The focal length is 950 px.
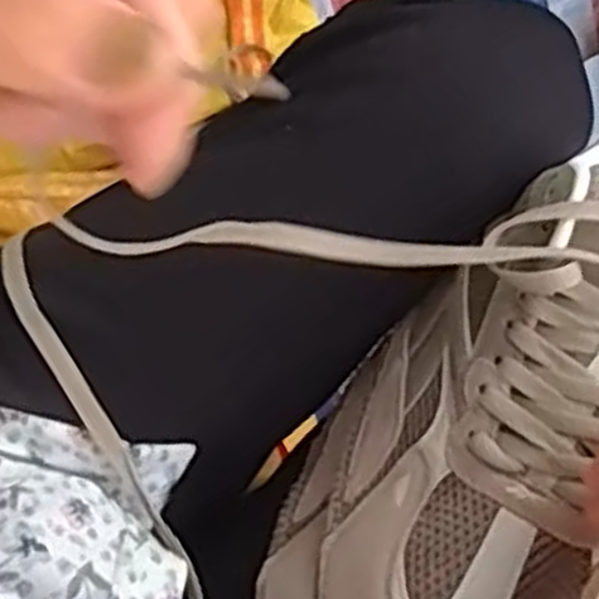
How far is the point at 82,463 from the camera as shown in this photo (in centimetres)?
39.5

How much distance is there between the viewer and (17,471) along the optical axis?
370 mm

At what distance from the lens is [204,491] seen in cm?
45.7

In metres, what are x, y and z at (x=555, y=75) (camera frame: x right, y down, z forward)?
(0.110, -0.096, 0.388)

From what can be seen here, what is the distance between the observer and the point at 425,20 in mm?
390

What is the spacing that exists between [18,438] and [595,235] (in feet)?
0.765

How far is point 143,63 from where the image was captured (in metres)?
0.166

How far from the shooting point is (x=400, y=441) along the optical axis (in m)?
0.369

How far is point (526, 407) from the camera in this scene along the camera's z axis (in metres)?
0.344

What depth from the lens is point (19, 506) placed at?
0.354 metres

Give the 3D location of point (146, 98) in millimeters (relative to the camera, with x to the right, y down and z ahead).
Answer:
(-27, -36, 170)

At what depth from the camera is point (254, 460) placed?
46.9 cm

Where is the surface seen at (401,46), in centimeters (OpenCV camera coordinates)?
(4.3, -10.6, 38.6)

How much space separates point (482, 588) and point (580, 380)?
79 millimetres
